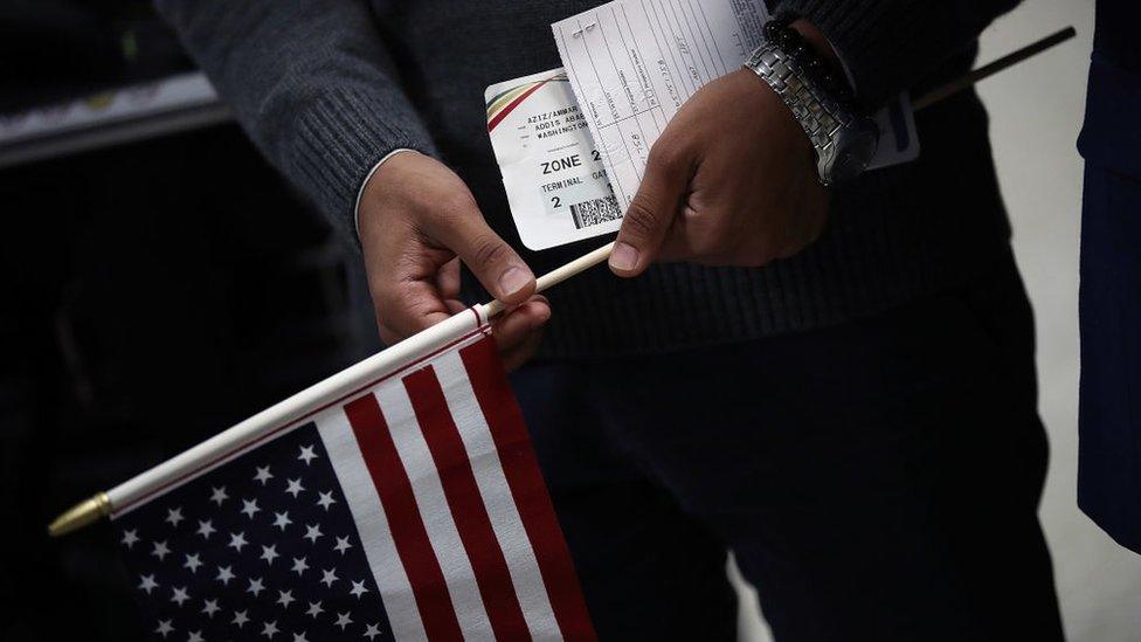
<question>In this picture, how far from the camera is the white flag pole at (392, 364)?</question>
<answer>approx. 27.2 in</answer>
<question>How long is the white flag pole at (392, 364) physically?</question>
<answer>approx. 20.9 in</answer>
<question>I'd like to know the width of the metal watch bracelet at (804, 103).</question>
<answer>approx. 0.7 in</answer>
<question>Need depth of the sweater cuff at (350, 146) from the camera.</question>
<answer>approx. 28.5 in</answer>
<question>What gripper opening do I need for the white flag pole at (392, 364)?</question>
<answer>approx. 0.4 in</answer>
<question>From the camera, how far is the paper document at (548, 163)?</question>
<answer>approx. 27.6 in</answer>
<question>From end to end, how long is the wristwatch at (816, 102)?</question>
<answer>approx. 3.1 in</answer>
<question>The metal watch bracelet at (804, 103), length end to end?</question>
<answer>approx. 2.6 in</answer>
